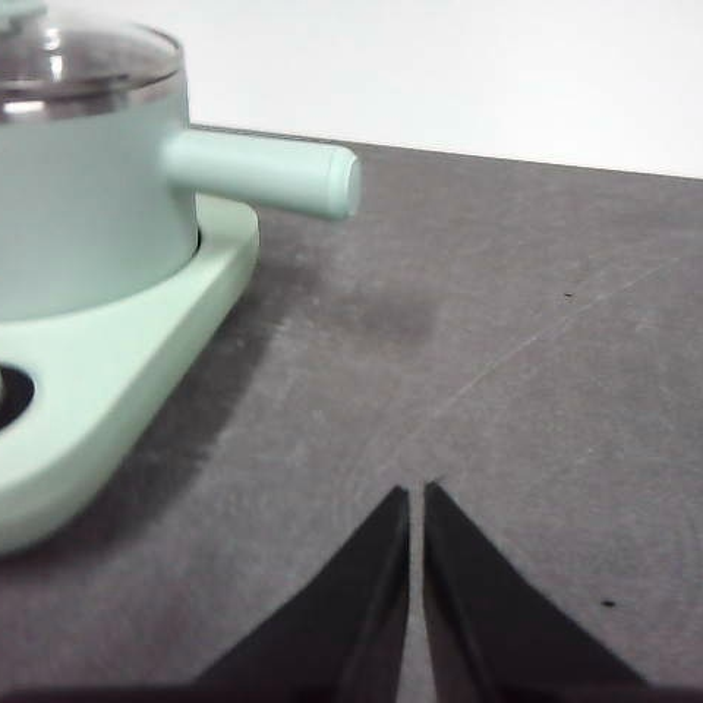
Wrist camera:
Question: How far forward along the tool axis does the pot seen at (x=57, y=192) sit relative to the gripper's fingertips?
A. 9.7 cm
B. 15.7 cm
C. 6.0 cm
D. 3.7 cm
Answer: B. 15.7 cm

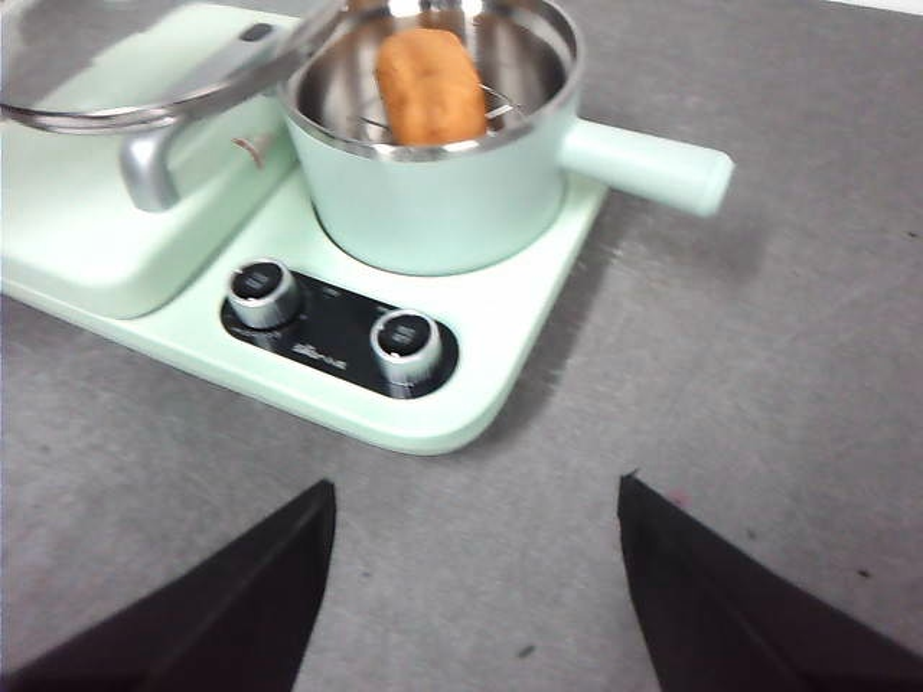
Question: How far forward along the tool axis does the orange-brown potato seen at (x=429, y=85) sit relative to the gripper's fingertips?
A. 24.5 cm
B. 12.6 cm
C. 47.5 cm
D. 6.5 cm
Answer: A. 24.5 cm

